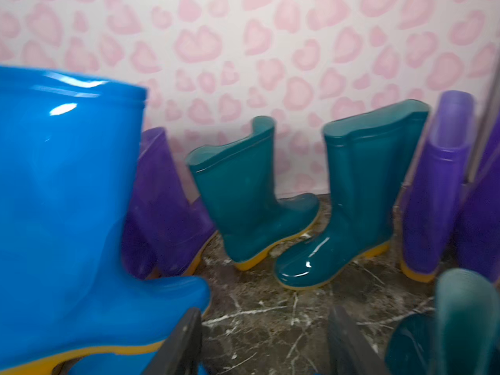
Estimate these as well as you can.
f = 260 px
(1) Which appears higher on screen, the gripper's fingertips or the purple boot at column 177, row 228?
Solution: The purple boot at column 177, row 228
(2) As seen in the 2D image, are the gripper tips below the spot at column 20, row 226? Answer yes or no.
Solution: Yes
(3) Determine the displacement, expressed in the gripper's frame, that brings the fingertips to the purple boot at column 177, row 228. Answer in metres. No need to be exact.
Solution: 0.17 m to the left; 0.23 m down; 0.34 m forward
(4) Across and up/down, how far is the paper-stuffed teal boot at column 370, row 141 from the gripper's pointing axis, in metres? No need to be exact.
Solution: 0.15 m to the right; 0.04 m down
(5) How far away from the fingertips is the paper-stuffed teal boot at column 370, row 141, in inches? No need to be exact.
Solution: 13 in
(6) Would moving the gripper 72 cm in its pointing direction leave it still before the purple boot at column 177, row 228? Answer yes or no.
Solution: No
